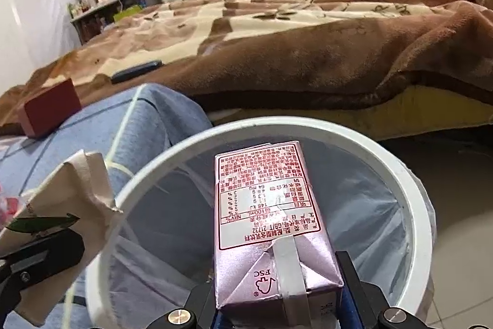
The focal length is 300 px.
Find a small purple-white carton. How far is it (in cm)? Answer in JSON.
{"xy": [277, 272], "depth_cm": 8.1}
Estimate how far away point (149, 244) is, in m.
0.241
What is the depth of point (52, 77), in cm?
73.2
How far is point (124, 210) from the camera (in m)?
0.219
